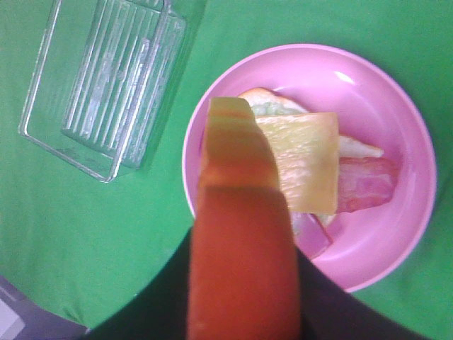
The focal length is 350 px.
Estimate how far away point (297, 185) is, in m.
0.296
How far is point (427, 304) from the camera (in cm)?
28.8
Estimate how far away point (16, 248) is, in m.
0.463
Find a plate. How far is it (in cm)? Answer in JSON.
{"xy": [326, 78], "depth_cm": 30.6}
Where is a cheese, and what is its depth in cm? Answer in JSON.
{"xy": [302, 139], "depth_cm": 29.4}
